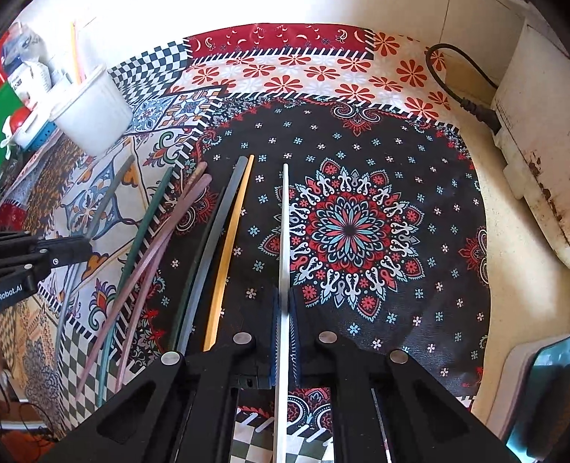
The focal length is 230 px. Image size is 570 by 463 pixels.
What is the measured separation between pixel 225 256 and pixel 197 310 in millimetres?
39

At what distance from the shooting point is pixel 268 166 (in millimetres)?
162

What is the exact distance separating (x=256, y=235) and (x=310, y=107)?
0.424 ft

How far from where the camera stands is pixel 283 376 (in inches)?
4.07

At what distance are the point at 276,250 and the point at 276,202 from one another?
0.033m

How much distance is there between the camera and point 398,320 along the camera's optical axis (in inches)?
4.47

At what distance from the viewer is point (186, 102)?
0.211 metres

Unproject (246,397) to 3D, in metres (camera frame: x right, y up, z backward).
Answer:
(-0.022, -0.095, -0.105)

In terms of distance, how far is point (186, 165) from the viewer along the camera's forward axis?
172 millimetres

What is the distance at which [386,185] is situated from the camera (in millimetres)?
149

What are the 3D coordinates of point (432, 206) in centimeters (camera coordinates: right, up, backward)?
(10.6, 1.9, -13.9)

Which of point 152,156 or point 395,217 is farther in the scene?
point 152,156

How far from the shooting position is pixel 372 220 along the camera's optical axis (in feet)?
0.457

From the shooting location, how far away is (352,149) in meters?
0.163

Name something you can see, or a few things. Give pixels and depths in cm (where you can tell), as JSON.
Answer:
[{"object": "black cable", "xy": [450, 92]}, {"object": "white cup", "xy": [89, 110]}, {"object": "worn white appliance", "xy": [537, 140]}, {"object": "white chopstick", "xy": [285, 222], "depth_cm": 13.8}]

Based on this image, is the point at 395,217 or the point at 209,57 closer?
the point at 395,217

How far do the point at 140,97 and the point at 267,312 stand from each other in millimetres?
343

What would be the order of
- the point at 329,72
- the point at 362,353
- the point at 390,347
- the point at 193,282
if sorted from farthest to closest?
1. the point at 329,72
2. the point at 193,282
3. the point at 390,347
4. the point at 362,353
